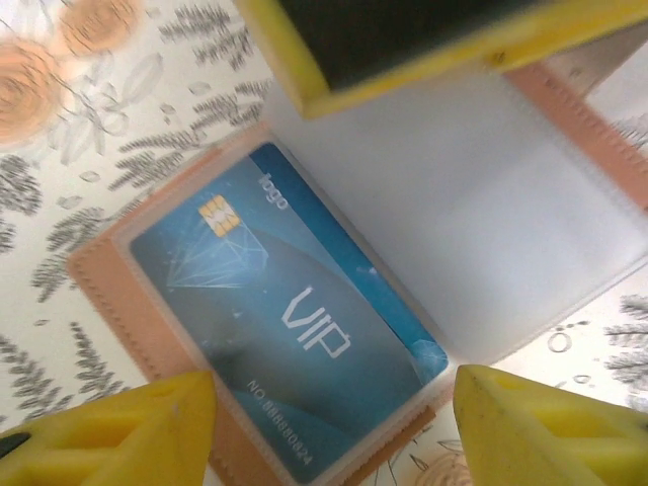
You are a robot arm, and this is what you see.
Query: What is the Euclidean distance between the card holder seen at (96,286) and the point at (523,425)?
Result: 11.5 cm.
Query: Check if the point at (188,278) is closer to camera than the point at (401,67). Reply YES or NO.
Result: NO.
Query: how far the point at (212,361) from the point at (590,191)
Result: 12.9 cm.
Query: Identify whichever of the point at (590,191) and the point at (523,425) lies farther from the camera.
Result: The point at (590,191).
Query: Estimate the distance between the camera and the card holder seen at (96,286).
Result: 11.7 cm.
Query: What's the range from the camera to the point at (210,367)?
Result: 11.2 cm.
